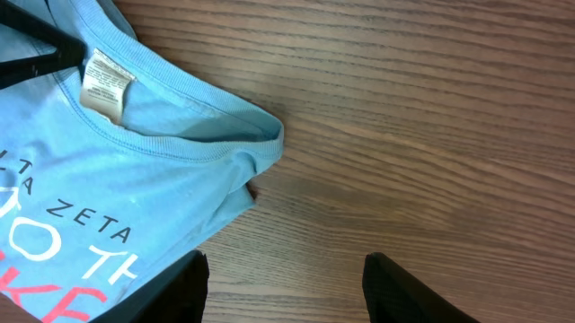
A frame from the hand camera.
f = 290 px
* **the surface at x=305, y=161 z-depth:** 24.9 centimetres
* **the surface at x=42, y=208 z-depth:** 24.8 centimetres
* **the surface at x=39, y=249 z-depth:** 25.7 centimetres
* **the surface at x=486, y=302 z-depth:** 28.2 centimetres
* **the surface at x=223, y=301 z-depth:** 27.9 centimetres
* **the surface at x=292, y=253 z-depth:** 26.8 centimetres
